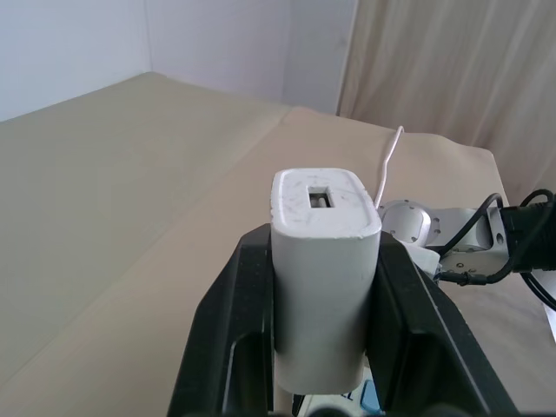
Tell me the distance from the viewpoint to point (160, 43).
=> 34.2 in
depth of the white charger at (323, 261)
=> 2.6 in
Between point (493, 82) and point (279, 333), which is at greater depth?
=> point (493, 82)
